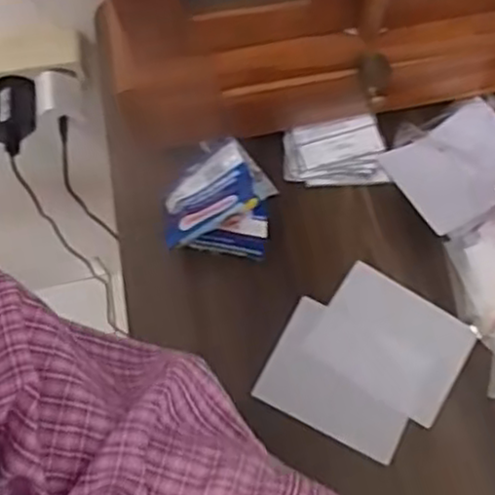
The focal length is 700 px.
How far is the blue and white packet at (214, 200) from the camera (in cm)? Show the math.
Endpoints: (227, 140), (227, 255)
Real size ≈ 9.1 cm
Apparent size = 255 - 140 = 115 px
Distance from the camera = focal length × real size / apparent size = 700 × 9.1 / 115 = 55.4 cm
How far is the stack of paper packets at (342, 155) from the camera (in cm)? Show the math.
Endpoints: (283, 147), (386, 147)
Real size ≈ 8.9 cm
Apparent size = 386 - 283 = 103 px
Distance from the camera = focal length × real size / apparent size = 700 × 8.9 / 103 = 60.5 cm
